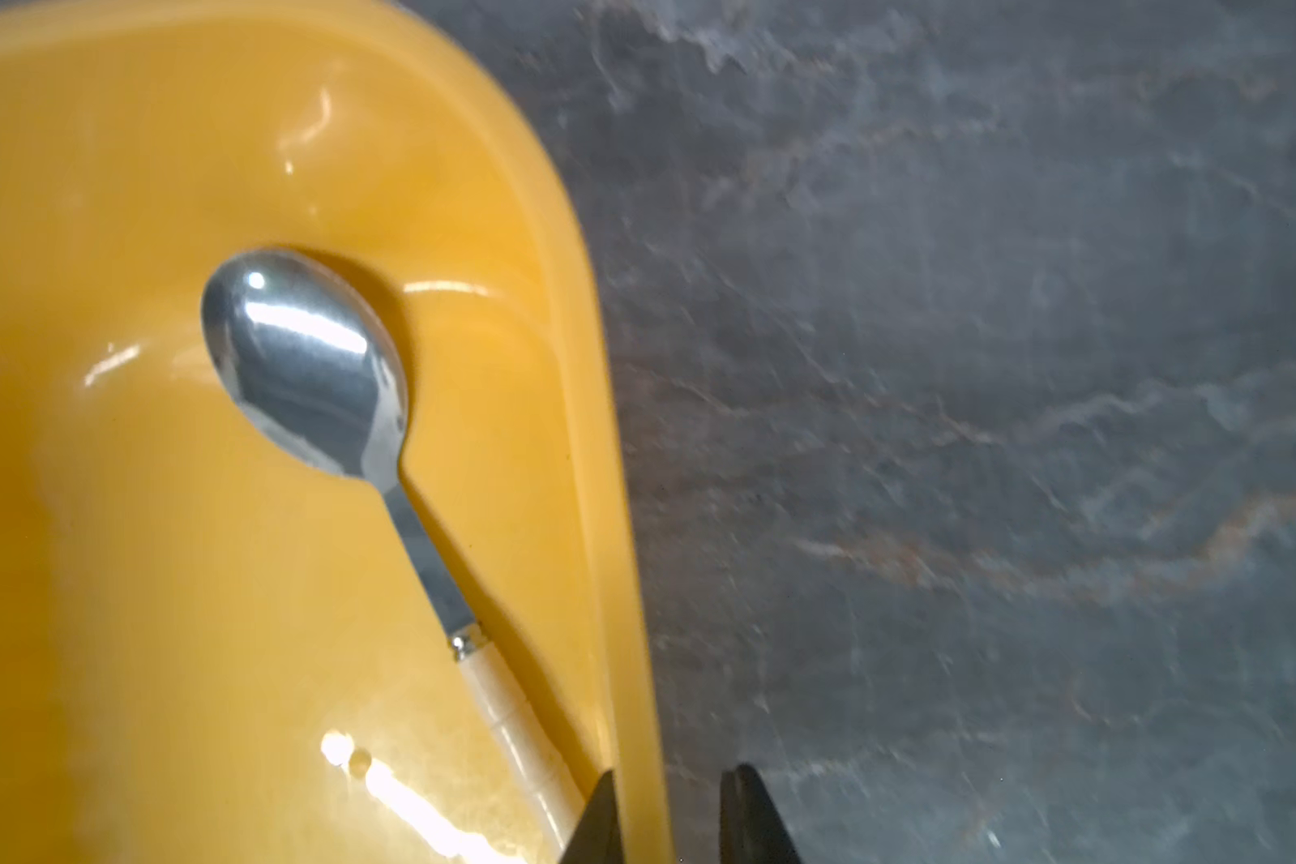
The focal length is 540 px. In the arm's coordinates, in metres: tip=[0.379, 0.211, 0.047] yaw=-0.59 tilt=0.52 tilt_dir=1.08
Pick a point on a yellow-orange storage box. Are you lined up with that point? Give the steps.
Yellow-orange storage box: pixel (86, 590)
Going straight down, the gripper lands at: (683, 794)
Error right in the image: about -0.147 m
Error up in the image: about 0.028 m
Image right, in the arm's axes = (cos(yaw), sin(yaw)) = (cos(-0.59), sin(-0.59)) = (0.831, -0.556)
Image up, in the arm's axes = (-sin(yaw), cos(yaw)) = (0.556, 0.831)
Move = error right * image right + error up * image up = -0.147 * (0.831, -0.556) + 0.028 * (0.556, 0.831) = (-0.107, 0.105) m
Target = tip + move = (0.379, 0.211) + (-0.107, 0.105) = (0.272, 0.316) m
Length of the move = sqrt((-0.107)^2 + 0.105^2) = 0.150 m
Lined up (within 0.02 m)? 0.150 >= 0.02, so no
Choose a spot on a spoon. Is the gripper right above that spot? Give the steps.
Spoon: pixel (313, 371)
Going straight down, the gripper lands at: (683, 794)
Error right in the image: about -0.085 m
Error up in the image: about 0.075 m
Image right, in the arm's axes = (cos(yaw), sin(yaw)) = (cos(-0.59), sin(-0.59)) = (0.831, -0.556)
Image up, in the arm's axes = (-sin(yaw), cos(yaw)) = (0.556, 0.831)
Move = error right * image right + error up * image up = -0.085 * (0.831, -0.556) + 0.075 * (0.556, 0.831) = (-0.029, 0.110) m
Target = tip + move = (0.379, 0.211) + (-0.029, 0.110) = (0.350, 0.321) m
Length of the move = sqrt((-0.029)^2 + 0.110^2) = 0.114 m
Lined up (within 0.02 m)? 0.114 >= 0.02, so no
